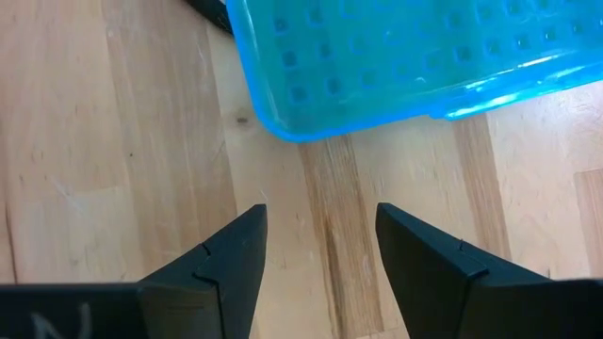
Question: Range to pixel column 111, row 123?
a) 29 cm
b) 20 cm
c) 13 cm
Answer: c) 13 cm

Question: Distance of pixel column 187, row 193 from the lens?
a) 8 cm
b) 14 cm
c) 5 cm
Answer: b) 14 cm

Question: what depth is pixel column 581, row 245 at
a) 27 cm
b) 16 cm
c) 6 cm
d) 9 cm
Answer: b) 16 cm

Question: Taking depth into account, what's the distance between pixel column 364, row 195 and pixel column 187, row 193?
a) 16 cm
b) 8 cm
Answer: b) 8 cm

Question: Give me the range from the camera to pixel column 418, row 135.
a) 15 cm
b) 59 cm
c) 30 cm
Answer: a) 15 cm

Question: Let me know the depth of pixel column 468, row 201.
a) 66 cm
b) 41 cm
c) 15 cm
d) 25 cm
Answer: c) 15 cm

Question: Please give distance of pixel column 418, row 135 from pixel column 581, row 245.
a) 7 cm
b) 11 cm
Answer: b) 11 cm

